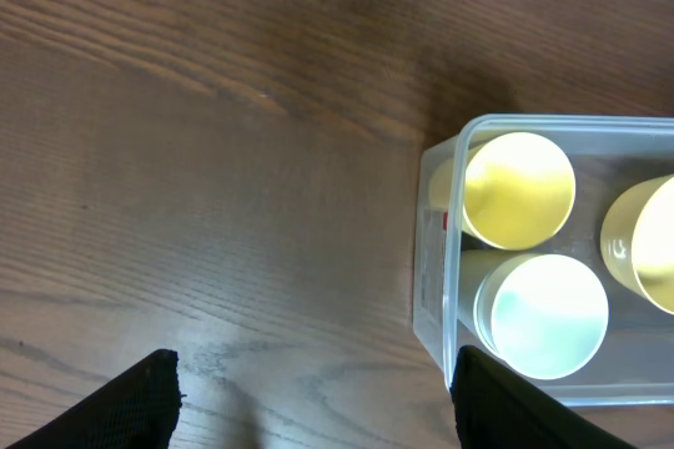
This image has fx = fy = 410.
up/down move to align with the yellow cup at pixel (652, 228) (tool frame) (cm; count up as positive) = -6.8
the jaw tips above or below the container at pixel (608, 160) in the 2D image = below
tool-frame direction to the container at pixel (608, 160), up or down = down
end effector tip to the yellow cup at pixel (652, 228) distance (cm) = 34.8
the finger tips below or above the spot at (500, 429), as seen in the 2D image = above
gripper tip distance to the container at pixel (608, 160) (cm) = 38.4
